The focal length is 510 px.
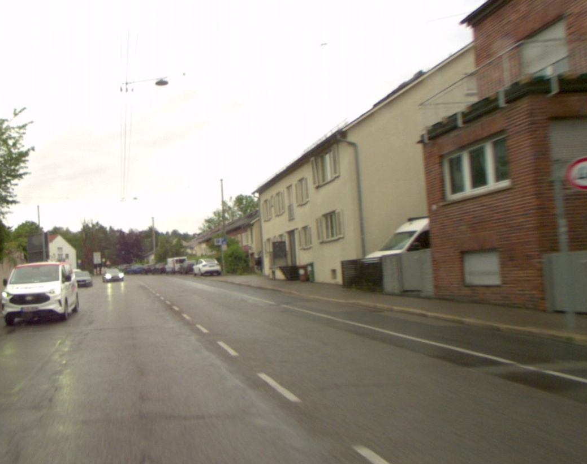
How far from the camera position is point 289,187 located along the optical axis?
34938 mm

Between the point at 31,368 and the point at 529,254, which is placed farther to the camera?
the point at 529,254

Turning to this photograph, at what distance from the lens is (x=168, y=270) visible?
6298 cm

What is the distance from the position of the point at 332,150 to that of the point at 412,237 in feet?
17.9

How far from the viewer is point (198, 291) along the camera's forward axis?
25.4 metres

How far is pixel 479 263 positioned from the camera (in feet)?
51.0

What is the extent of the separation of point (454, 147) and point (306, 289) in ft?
31.0

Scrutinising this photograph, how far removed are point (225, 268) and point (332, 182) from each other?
2376 centimetres

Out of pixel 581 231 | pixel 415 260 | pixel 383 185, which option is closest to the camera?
pixel 581 231

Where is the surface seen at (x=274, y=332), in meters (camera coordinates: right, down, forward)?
(-0.53, 2.29, 12.06)

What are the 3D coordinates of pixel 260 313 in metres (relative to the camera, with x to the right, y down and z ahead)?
(-1.12, 2.44, 15.83)

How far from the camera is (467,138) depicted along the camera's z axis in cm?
1554

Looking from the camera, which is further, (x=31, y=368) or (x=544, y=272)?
(x=544, y=272)

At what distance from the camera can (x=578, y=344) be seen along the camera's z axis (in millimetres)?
10188

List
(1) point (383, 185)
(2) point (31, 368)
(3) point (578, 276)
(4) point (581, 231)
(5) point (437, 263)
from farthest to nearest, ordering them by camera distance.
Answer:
(1) point (383, 185), (5) point (437, 263), (4) point (581, 231), (3) point (578, 276), (2) point (31, 368)

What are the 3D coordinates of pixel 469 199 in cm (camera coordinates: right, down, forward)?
(407, -75, 1542)

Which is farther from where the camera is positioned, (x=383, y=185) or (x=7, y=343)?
(x=383, y=185)

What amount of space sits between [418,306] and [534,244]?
10.6 ft

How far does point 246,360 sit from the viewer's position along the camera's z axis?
8.89 m

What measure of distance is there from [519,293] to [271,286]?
1388 centimetres

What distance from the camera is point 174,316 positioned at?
606 inches

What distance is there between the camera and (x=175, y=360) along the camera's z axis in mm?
8800

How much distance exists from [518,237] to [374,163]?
10.3m
